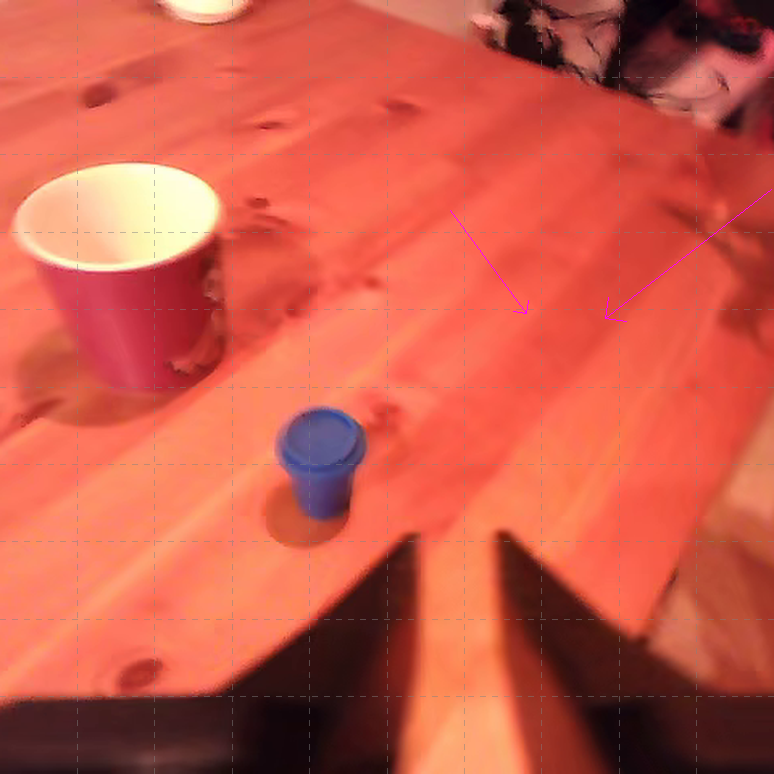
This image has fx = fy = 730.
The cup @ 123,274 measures 79 mm across.
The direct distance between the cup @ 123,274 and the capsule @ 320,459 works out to 109 mm.
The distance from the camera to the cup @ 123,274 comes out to 294 mm.
